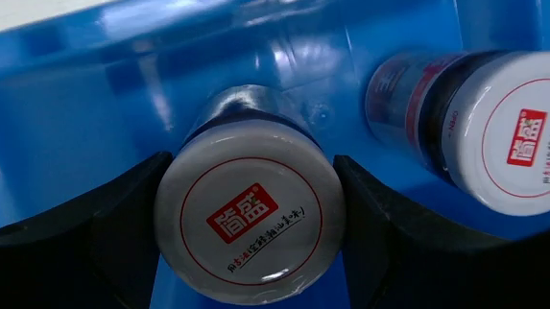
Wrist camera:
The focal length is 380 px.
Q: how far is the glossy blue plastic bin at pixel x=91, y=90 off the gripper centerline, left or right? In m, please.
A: left by 0.090m
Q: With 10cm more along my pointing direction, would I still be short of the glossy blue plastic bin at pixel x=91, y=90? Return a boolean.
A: false
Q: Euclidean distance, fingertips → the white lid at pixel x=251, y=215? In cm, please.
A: around 3.8cm
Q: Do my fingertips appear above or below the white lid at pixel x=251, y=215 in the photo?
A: above
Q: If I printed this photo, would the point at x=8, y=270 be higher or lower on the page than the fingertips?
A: lower
